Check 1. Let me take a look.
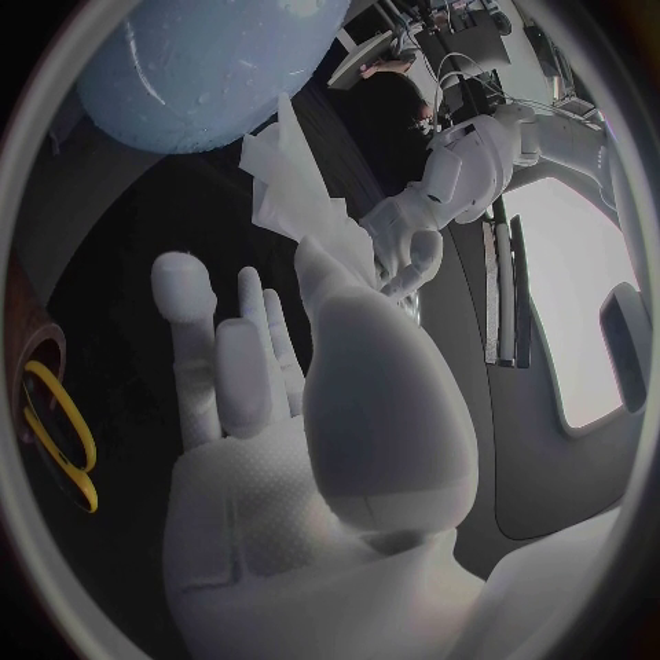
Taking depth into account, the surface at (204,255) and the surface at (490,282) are 0.858 meters apart.
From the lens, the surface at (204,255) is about 0.481 meters away.
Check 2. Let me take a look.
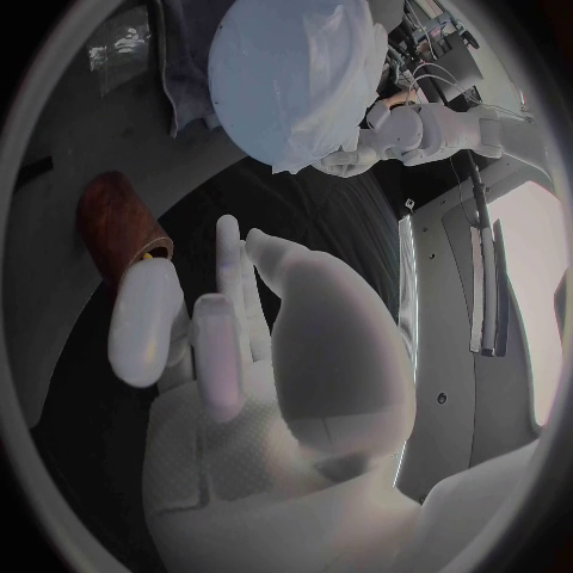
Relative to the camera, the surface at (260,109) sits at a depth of 0.101 meters.
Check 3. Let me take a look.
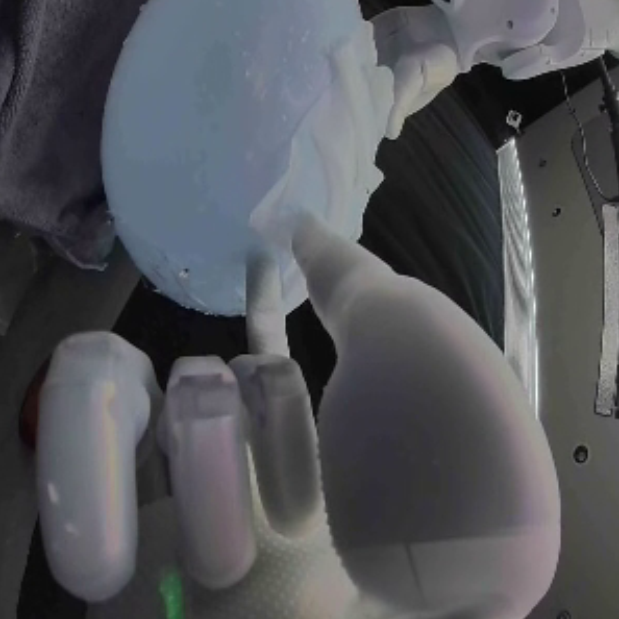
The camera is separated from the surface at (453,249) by 1.367 meters.
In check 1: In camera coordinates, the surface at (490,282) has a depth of 0.406 meters.
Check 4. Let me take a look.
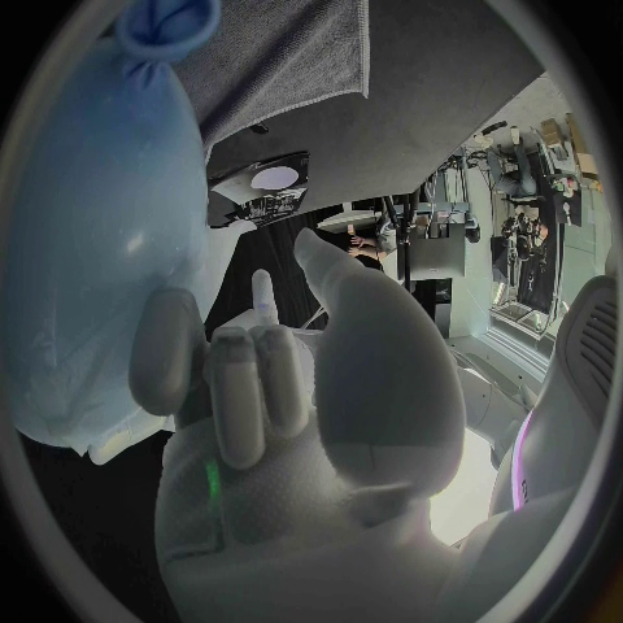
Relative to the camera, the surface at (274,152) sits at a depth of 0.194 meters.
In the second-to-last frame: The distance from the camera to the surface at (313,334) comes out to 0.796 meters.
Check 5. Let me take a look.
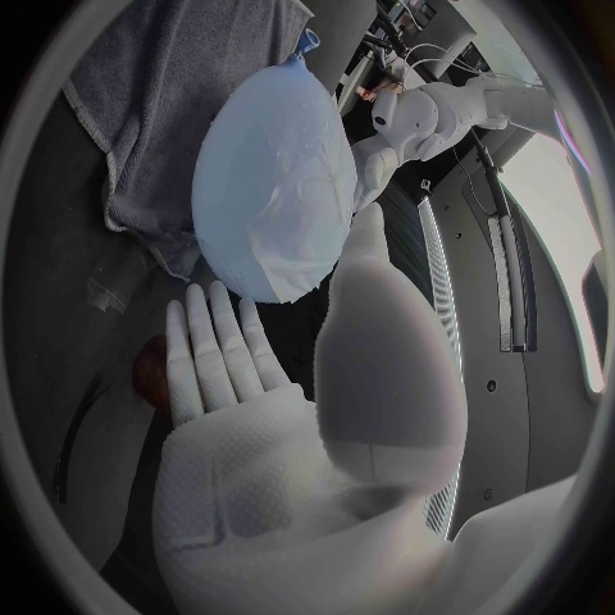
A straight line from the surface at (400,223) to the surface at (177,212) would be 2.073 meters long.
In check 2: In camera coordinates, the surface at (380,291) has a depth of 1.274 meters.
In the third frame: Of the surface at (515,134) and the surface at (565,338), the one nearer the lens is the surface at (565,338).
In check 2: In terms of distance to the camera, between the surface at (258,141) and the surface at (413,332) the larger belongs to the surface at (413,332).
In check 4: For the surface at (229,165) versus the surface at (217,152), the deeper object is the surface at (229,165).
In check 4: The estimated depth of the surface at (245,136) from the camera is 0.149 meters.
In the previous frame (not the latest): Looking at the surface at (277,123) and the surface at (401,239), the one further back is the surface at (401,239).
